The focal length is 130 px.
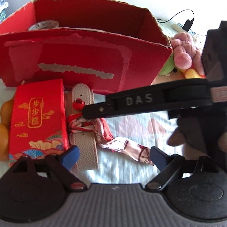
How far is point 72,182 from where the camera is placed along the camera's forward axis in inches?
2.45

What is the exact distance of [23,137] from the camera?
0.453 ft

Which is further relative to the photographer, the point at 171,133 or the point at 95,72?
the point at 171,133

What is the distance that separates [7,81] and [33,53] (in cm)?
11.1

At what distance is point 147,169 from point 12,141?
20.7 centimetres

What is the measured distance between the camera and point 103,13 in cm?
24.1

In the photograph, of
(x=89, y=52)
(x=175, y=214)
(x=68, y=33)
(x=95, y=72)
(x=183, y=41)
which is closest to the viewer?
(x=175, y=214)

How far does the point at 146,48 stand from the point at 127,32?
0.635ft

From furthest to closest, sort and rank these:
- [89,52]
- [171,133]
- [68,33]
[171,133] → [89,52] → [68,33]

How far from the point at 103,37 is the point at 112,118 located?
0.130 m

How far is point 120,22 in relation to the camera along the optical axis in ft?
0.861

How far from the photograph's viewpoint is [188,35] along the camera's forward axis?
0.268 m

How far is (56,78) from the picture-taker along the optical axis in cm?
19.3

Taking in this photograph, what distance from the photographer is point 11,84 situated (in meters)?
0.198

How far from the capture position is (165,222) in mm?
34

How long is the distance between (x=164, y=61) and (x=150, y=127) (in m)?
0.119

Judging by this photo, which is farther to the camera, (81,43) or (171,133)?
(171,133)

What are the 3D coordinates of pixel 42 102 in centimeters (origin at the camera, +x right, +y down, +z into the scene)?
(-10.2, -1.6, 16.6)

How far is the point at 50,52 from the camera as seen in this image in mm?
146

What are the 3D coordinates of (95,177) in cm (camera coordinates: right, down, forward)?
(-2.7, 9.2, 17.0)

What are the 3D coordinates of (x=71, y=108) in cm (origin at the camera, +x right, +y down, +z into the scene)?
(-6.3, -0.8, 18.6)

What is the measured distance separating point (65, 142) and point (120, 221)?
0.132 m

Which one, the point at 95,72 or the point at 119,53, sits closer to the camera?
the point at 119,53
